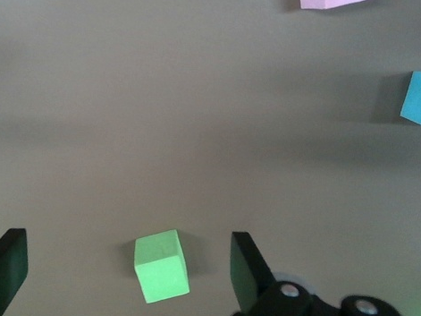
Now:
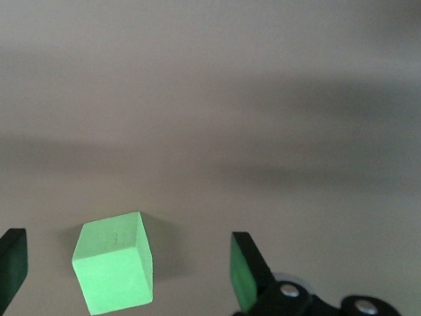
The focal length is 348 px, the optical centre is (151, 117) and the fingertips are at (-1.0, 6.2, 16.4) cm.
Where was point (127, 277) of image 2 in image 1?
[172, 276]
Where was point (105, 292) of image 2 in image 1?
[157, 286]
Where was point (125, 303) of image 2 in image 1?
[171, 294]
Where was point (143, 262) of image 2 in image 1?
[182, 265]
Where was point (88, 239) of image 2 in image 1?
[142, 250]
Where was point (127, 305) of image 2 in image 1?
[172, 295]
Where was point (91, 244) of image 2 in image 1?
[145, 254]
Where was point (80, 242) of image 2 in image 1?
[137, 252]
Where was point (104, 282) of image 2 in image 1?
[156, 280]
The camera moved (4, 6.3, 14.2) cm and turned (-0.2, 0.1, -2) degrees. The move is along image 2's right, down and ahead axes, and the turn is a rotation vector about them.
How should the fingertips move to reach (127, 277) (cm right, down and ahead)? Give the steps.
Match in image 1: (172, 276)
Lens distortion: small
Without the rotation = (172, 276) rotated by (0.2, -0.1, 2) degrees = (166, 275)
Disparity in x = 166 - 127 = 39 px
Pixels from centre = 166 - 151 = 15 px
Depth = (focal length * move right - pixels from centre * move ahead) / disparity = (348 * 4 - 15 * 14.2) / 39 = (1392 - 213) / 39 = 1179 / 39 = 30.2 cm
Right of the camera ~ -2.1 cm
Down from the camera ~ 14.1 cm
From the fingertips = (right, down, depth) - fingertips = (-2.1, 14.1, 30.2) - (-1.0, 6.2, 16.4) = (-1.1, 7.9, 13.8) cm
Would closing now pinch that exact spot? no
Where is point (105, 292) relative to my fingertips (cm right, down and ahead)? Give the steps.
Match in image 1: (157, 286)
Lens distortion: small
Without the rotation = (157, 286) rotated by (0.2, -0.1, 2) degrees = (151, 285)
Disparity in x = 151 - 105 = 46 px
Pixels from centre = 151 - 151 = 0 px
Depth = (focal length * move right - pixels from centre * move ahead) / disparity = (348 * 4 - 0 * 14.2) / 46 = (1392 - 0) / 46 = 1392 / 46 = 30.3 cm
Right of the camera = (x - centre x) * depth / focal length = (105 - 151) * 30.3 / 348 = -4.0 cm
Down from the camera = (y - centre y) * depth / focal length = (292 - 117) * 30.3 / 348 = 15.2 cm
From the fingertips = (right, down, depth) - fingertips = (-4.0, 15.2, 30.3) - (-1.0, 6.2, 16.4) = (-3.0, 9.0, 13.9) cm
Would closing now pinch that exact spot? no
